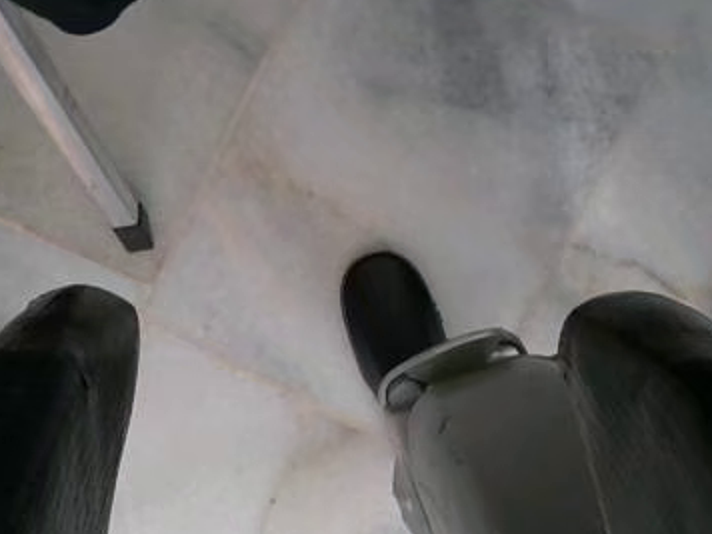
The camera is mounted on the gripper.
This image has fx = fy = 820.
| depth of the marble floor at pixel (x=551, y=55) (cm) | 61.1 |
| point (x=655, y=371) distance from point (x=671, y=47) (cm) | 59.6 |
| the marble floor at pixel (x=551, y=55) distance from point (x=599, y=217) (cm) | 12.6 |
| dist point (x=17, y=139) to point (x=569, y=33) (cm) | 42.4 |
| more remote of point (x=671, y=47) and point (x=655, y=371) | point (x=671, y=47) |
